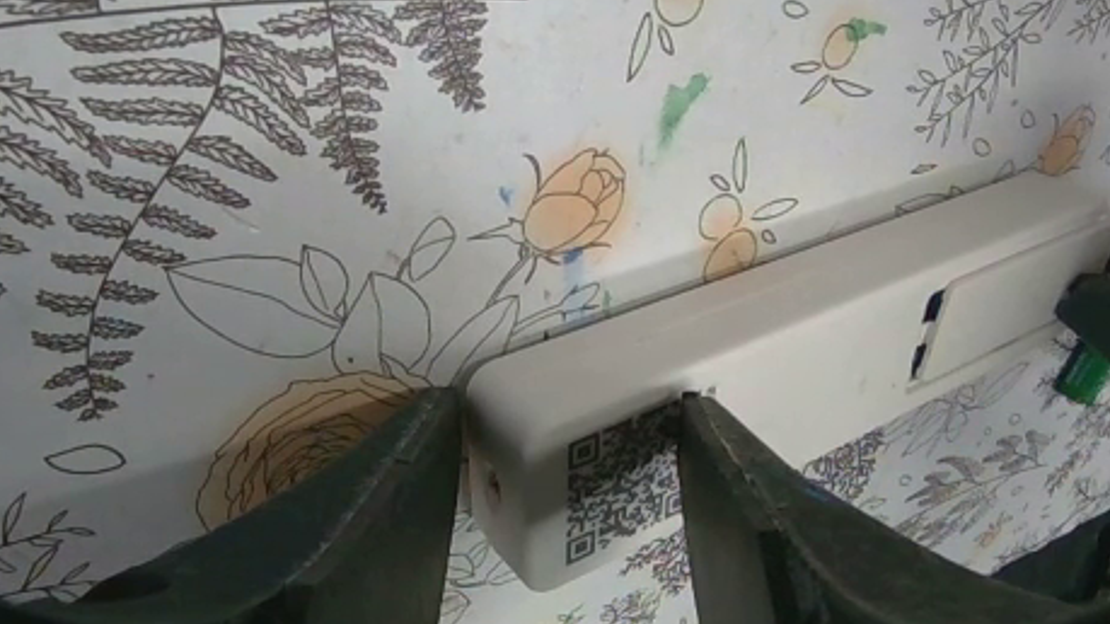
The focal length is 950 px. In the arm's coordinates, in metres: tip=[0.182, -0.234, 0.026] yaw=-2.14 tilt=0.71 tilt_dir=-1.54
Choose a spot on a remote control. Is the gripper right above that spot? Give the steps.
Remote control: at (835, 315)
Where the gripper would land: (564, 413)
Offset right in the image ~ 0.050 m
Offset up in the image ~ 0.006 m
Image right, in the arm's axes = (cos(yaw), sin(yaw)) = (cos(-2.14), sin(-2.14)) = (-0.539, -0.842)
Image up, in the arm's axes = (-sin(yaw), cos(yaw)) = (0.842, -0.539)
Move = offset right * image right + offset up * image up = 0.050 * (-0.539, -0.842) + 0.006 * (0.842, -0.539) = (-0.022, -0.045) m
New position = tip + move = (0.182, -0.234) + (-0.022, -0.045) = (0.160, -0.279) m
Length of the move = sqrt((-0.022)**2 + (-0.045)**2) = 0.050 m
Lined up (within 0.02 m)? 0.050 >= 0.02, so no
